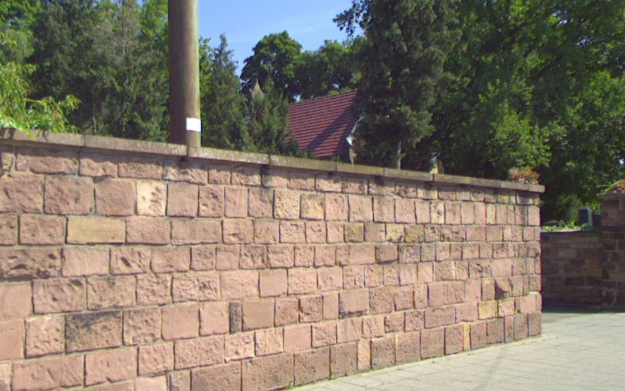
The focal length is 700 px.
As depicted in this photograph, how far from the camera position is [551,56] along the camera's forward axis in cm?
3529

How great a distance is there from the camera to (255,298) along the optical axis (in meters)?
5.77

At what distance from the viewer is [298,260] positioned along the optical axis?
6.20 metres

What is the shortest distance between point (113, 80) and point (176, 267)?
20032 mm

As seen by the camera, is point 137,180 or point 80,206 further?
point 137,180

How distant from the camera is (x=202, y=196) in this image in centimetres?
539

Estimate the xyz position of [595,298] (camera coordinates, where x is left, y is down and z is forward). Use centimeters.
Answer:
(-531, 192, 1451)

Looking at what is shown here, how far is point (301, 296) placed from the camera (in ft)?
20.6

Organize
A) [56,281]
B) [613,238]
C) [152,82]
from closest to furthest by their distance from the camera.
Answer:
[56,281], [613,238], [152,82]

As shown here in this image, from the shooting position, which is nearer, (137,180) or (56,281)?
(56,281)

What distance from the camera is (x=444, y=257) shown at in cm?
811

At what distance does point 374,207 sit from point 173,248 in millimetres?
2635

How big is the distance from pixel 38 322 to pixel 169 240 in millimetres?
1217

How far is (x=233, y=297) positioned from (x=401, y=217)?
249 centimetres

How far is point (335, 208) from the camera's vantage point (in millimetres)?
6635

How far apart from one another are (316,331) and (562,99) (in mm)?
27144

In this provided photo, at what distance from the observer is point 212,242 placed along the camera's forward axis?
546 cm

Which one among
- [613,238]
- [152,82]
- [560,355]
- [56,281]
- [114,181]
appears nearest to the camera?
[56,281]

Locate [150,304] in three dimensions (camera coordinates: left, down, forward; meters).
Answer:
(1.17, 0.76, 4.94)

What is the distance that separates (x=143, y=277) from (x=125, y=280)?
170 mm

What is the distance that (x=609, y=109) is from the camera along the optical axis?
30084mm

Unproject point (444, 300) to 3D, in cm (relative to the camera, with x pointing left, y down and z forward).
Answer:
(-141, 111, 802)

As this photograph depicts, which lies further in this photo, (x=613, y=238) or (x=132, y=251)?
(x=613, y=238)
